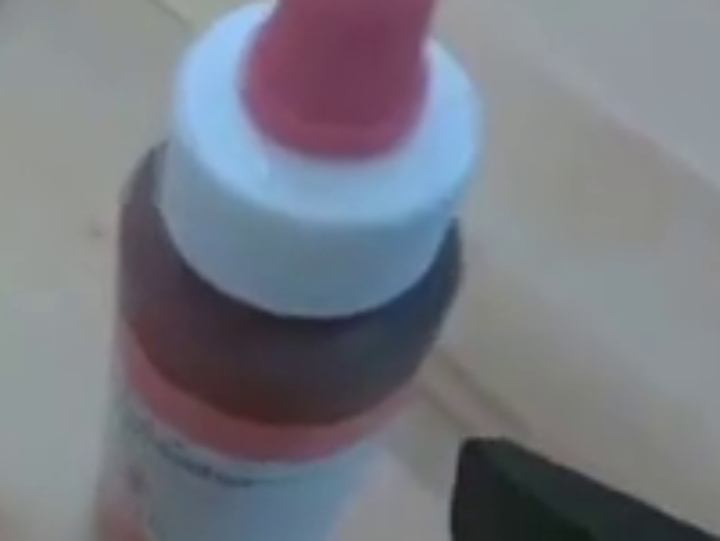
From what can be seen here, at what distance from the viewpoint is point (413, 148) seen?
0.330 feet

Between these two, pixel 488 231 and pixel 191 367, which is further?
pixel 488 231

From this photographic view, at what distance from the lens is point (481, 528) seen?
0.10 metres

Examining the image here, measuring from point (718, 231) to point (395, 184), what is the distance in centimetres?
14.6

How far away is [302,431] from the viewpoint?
11.9 cm

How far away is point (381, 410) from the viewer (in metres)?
0.12

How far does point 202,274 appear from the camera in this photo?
10.6 centimetres

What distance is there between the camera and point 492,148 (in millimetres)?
232

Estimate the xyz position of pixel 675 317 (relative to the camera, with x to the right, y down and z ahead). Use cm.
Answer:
(5.3, 0.8, 22.0)

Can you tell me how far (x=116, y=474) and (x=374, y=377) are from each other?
0.06 meters

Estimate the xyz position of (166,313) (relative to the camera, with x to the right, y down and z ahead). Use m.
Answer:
(-0.019, 0.004, 0.111)

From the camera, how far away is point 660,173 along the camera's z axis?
237mm

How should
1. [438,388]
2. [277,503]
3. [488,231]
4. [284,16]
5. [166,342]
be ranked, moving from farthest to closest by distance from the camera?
[488,231] > [438,388] > [277,503] > [166,342] > [284,16]

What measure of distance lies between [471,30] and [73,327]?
107mm

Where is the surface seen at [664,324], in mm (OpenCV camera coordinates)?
(51, 9, 218)

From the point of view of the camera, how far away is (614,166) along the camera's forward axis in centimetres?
23.6

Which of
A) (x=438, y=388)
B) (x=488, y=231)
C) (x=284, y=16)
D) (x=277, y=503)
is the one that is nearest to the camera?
(x=284, y=16)

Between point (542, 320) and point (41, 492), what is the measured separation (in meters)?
0.09

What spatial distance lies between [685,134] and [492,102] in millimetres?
37

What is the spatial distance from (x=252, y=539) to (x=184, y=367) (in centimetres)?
3.9

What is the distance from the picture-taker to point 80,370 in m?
0.19

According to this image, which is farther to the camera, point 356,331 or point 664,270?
point 664,270

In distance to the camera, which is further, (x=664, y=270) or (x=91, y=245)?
(x=664, y=270)
